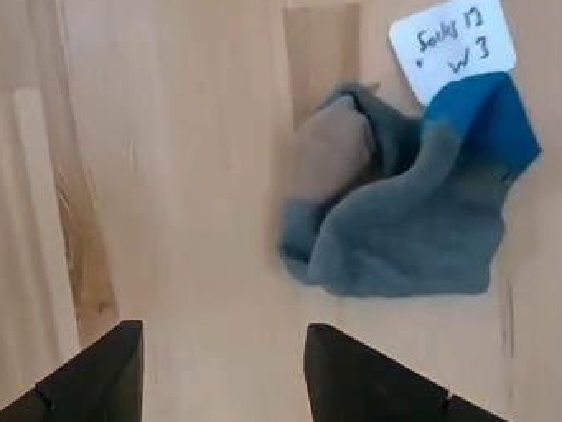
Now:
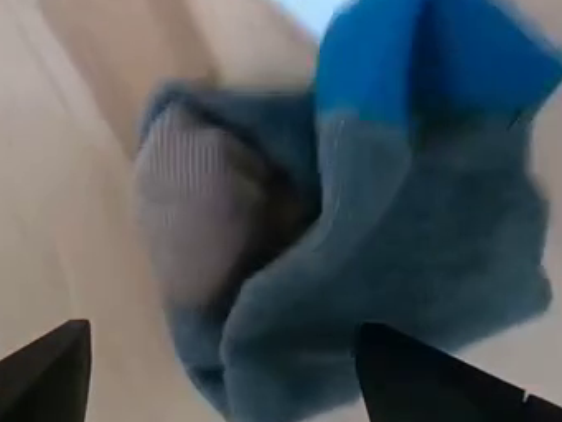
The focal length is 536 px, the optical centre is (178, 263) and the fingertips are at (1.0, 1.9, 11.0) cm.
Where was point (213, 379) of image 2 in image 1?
[292, 254]
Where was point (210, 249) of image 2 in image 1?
[332, 176]
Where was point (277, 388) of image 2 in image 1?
[341, 261]
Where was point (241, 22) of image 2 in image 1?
[383, 72]
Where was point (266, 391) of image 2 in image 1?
[335, 259]
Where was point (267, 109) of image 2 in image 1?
[391, 116]
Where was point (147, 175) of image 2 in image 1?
[320, 122]
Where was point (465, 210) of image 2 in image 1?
[461, 218]
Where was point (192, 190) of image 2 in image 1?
[340, 139]
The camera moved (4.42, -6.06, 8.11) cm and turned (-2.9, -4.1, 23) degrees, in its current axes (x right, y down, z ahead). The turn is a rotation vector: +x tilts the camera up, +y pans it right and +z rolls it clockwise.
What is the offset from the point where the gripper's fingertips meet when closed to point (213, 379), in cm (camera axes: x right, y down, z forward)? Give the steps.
Same point in image 1: (292, 254)
Lens distortion: small
Without the rotation = (292, 254) rotated by (2.9, 4.1, -23) degrees = (314, 175)
Disparity in y = 175 - 379 = -204 px
Pixels from centre = 175 - 263 = -88 px
Depth = (focal length · move down - pixels from centre · move ahead) / disparity = (536 · (-6.06) - (-88) · 8.11) / (-204) = (-3248.16 - (-713.68)) / (-204) = -2534.48 / (-204) = 12.4 cm
Right of the camera = (x - centre x) · depth / focal length = (213 - 178) · 12.4 / 536 = 0.8 cm
Down from the camera = (y - centre y) · depth / focal length = (379 - 263) · 12.4 / 536 = 2.7 cm
From the fingertips = (right, down, depth) - fingertips = (0.8, 2.7, 12.4) - (1.0, 1.9, 11.0) = (-0.2, 0.8, 1.4) cm
If I closed now, would that point be between the fingertips? maybe
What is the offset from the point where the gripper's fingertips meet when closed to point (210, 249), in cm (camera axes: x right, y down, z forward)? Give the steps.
Same point in image 1: (332, 176)
Lens distortion: small
Without the rotation = (332, 176) rotated by (2.9, 4.1, -23) degrees = (322, 83)
Disparity in y = 83 - 249 = -166 px
Pixels from centre = 83 - 263 = -180 px
Depth = (focal length · move down - pixels from centre · move ahead) / disparity = (536 · (-6.06) - (-180) · 8.11) / (-166) = (-3248.16 - (-1459.8)) / (-166) = -1788.36 / (-166) = 10.8 cm
Right of the camera = (x - centre x) · depth / focal length = (210 - 178) · 10.8 / 536 = 0.6 cm
Down from the camera = (y - centre y) · depth / focal length = (249 - 263) · 10.8 / 536 = -0.3 cm
From the fingertips = (right, down, depth) - fingertips = (0.6, -0.3, 10.8) - (1.0, 1.9, 11.0) = (-0.4, -2.2, -0.2) cm
If I closed now, would that point be between the fingertips? no
